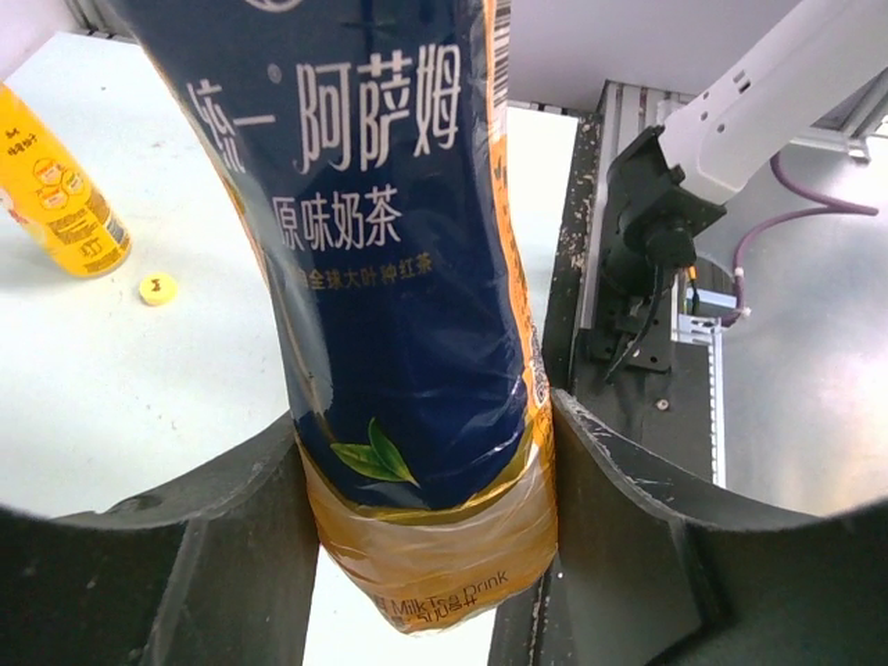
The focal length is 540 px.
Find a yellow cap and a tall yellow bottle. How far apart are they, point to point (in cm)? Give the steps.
Yellow cap: at (158, 287), depth ≈ 50.4 cm
Tall yellow bottle: at (47, 193), depth ≈ 43.6 cm
Offset in the image plane ≈ 8.9 cm
Depth offset = 50.4 - 43.6 = 6.8 cm
Total distance = √(offset in the image plane² + depth offset²) = √(8.9² + 6.8²) = 11.2 cm
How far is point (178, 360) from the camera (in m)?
0.474
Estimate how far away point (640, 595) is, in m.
0.072
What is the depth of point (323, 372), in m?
0.090
